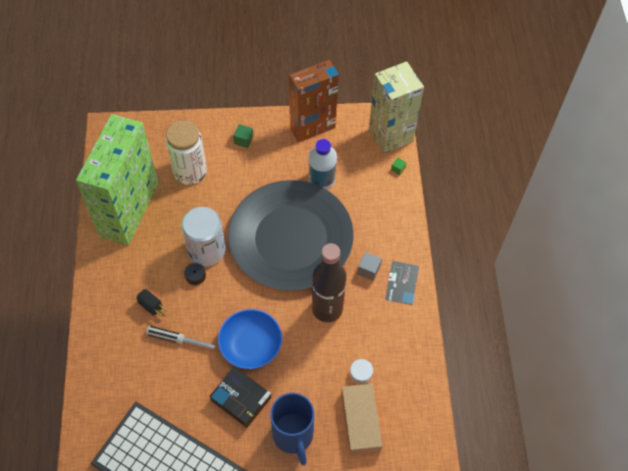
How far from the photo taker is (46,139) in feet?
9.356

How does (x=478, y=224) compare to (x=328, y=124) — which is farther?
(x=478, y=224)

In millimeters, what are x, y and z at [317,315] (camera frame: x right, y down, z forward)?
(6, 149, 1641)

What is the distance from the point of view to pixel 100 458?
150.7cm

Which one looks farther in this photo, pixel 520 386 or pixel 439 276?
pixel 439 276

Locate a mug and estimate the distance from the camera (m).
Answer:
(292,420), 1.557 m

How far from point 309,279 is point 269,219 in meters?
0.160

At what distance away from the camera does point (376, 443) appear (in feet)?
4.958

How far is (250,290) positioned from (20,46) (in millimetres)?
1793

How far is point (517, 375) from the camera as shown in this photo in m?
2.441

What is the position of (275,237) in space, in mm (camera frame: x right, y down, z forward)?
(-76, 5, 1733)

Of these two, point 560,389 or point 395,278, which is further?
point 560,389

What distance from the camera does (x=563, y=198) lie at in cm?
198.2

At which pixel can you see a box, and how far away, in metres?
(119,179), 1.579 metres

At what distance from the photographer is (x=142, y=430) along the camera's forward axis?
1.532m

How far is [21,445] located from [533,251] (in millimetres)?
1455

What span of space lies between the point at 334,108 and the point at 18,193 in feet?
4.474

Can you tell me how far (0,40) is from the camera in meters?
3.049

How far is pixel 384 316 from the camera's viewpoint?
1.660m
